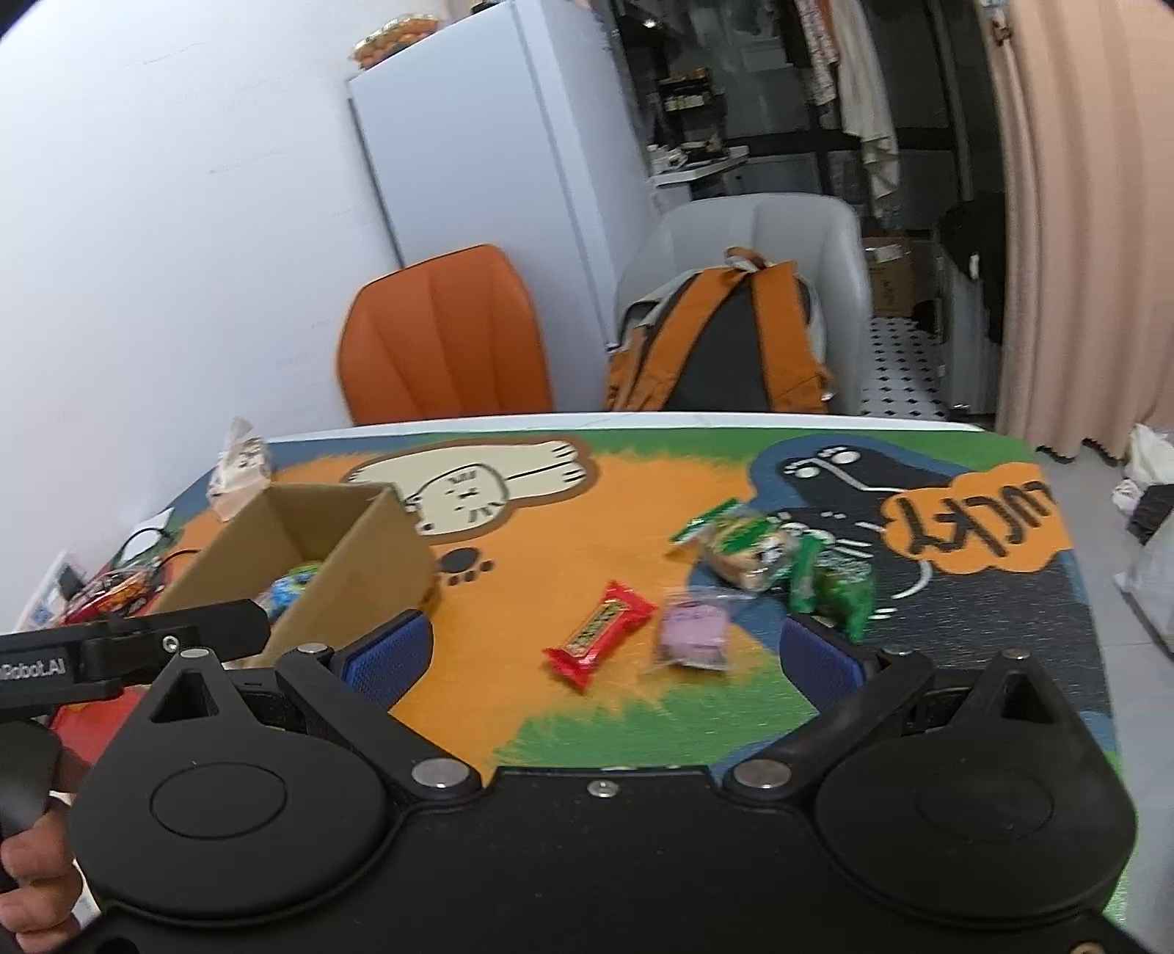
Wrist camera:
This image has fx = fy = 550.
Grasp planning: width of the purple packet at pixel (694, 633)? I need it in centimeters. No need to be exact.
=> 4 cm
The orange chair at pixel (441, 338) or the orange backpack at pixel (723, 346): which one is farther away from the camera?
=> the orange chair
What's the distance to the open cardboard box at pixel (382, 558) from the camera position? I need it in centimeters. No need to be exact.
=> 32 cm
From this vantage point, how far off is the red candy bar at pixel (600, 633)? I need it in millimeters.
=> 307 mm
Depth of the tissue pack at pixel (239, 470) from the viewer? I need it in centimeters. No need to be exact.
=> 60 cm
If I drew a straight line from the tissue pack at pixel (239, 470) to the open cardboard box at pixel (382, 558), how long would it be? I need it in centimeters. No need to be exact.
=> 44 cm
